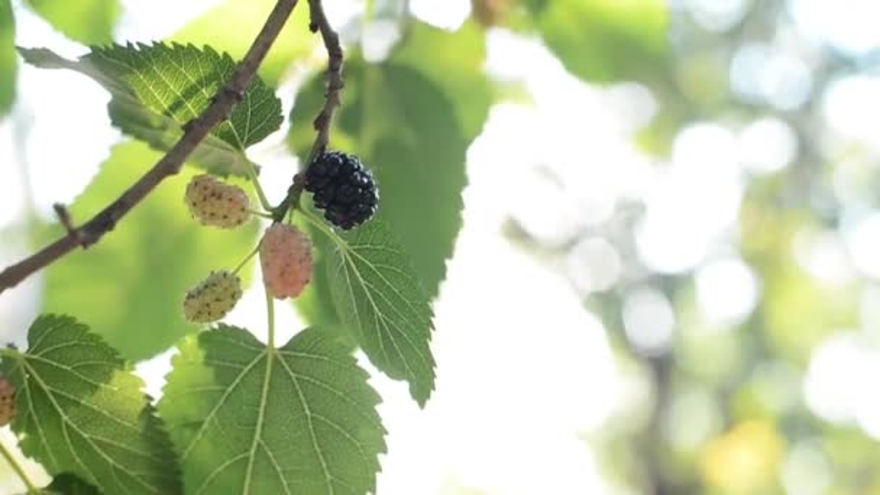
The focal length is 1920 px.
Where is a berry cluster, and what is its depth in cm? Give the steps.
Position in the image: (342, 188)
Endpoints: (317, 157), (365, 220)
Size in pixels = √((365 − 317)² + (220 − 157)²) = 79 px
Real size ≈ 2.0 cm
Depth = focal length × real size / size in pixels = 1920 × 2.0 / 79 = 48.6 cm
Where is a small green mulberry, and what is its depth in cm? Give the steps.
Position in the image: (217, 203)
Endpoints: (187, 188), (249, 217)
Size in pixels = √((249 − 187)² + (217 − 188)²) = 68 px
Real size ≈ 1.7 cm
Depth = focal length × real size / size in pixels = 1920 × 1.7 / 68 = 48.0 cm
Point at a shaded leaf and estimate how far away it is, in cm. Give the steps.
Position in the image: (174, 96)
Endpoints: (20, 49), (272, 130)
Size in pixels = √((272 − 20)² + (130 − 49)²) = 265 px
Real size ≈ 6.5 cm
Depth = focal length × real size / size in pixels = 1920 × 6.5 / 265 = 47.1 cm
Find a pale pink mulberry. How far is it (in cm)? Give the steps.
Position in the image: (285, 261)
Endpoints: (284, 225), (287, 297)
Size in pixels = √((287 − 284)² + (297 − 225)²) = 72 px
Real size ≈ 1.7 cm
Depth = focal length × real size / size in pixels = 1920 × 1.7 / 72 = 45.3 cm
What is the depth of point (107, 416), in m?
0.47
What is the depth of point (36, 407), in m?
0.47
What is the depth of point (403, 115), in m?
0.61
